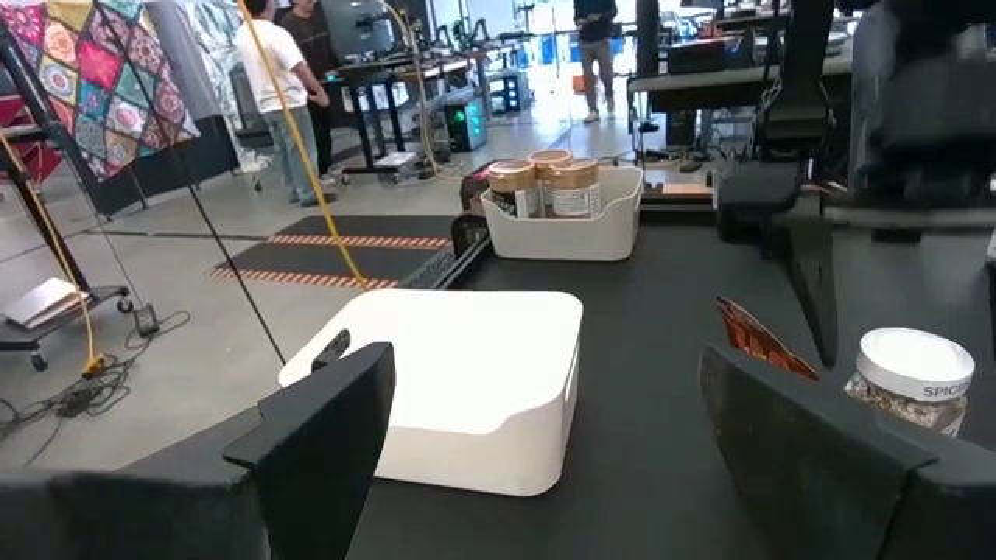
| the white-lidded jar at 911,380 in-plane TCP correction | Right: 179 mm, then down: 65 mm |
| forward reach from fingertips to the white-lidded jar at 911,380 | 106 mm |
